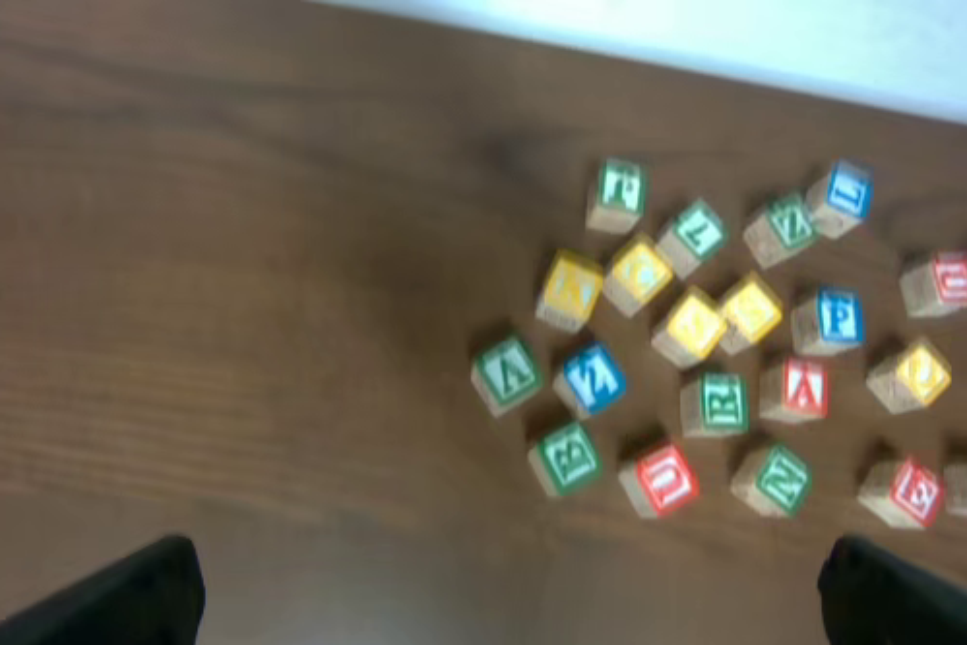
1. So in this frame, is the gripper off to the right or the left of the cube at 770,483?
Options: right | left
left
2. In the photo, does the cube at 770,483 lie right or left of the wooden block at 621,192?
Options: left | right
right
3. Which way in the image, up or down, should the robot move the wooden block at 621,192 to put it at the cube at 770,483?
Options: down | up
down
4. Assess: does a 20 cm forward motion of the gripper take the fingertips past the wooden block at 621,192?
Options: No | Yes
No
